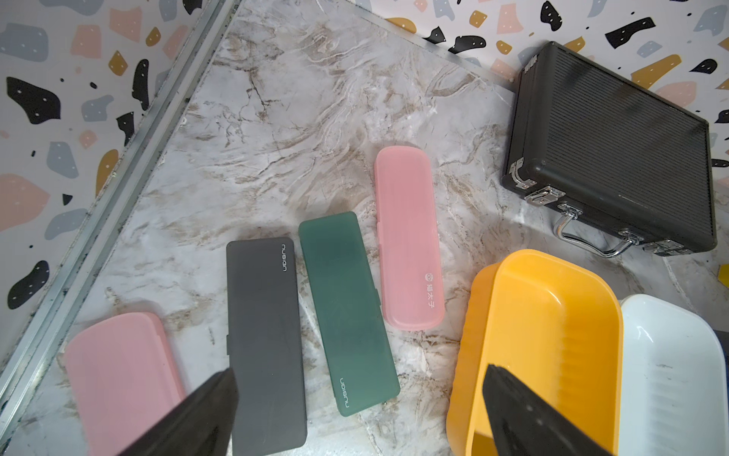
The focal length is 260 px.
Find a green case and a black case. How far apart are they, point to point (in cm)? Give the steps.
Green case: pixel (363, 374), depth ≈ 26.9 cm
Black case: pixel (608, 151), depth ≈ 34.0 cm
Difference across the image ≈ 40.9 cm
Depth difference = 34.0 − 26.9 = 7.1 cm
Total distance = √(difference across the image² + depth difference²) = √(40.9² + 7.1²) = 41.5 cm
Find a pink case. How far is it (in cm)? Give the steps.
Location: (414, 307)
Edge pixels: (403, 146), (414, 330)
Size in pixels = √((414 − 403)² + (330 − 146)²) = 184 px
Actual size ≈ 21.6 cm
Depth = focal length × actual size / size in pixels = 260 × 21.6 / 184 = 30.5 cm
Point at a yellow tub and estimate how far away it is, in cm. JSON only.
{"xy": [548, 306], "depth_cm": 34.8}
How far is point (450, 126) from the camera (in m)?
0.378
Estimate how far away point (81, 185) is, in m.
0.292
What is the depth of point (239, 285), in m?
0.261
